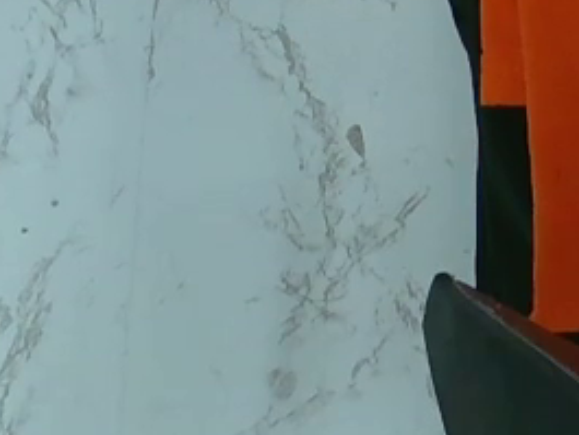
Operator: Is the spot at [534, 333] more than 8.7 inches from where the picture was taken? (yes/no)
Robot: no
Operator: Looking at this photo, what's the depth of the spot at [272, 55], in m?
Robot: 0.40 meters
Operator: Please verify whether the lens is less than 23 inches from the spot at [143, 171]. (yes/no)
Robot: yes
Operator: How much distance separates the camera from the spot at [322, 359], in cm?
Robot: 35 centimeters
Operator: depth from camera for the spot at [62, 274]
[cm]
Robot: 42 centimeters
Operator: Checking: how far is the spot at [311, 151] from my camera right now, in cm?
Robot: 37 centimeters
